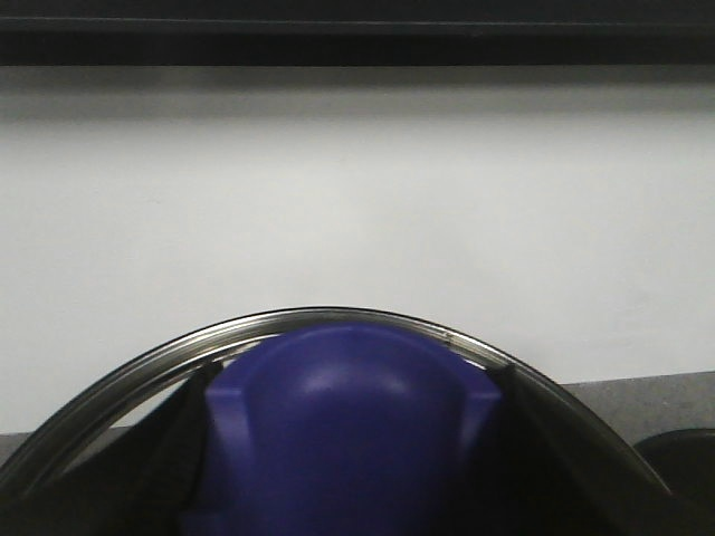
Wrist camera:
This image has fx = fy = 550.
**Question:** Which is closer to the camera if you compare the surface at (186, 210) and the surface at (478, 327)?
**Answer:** The surface at (186, 210)

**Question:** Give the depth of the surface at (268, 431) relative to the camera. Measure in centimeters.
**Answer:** 10.2 centimeters

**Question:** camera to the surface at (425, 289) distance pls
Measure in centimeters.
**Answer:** 44.3 centimeters

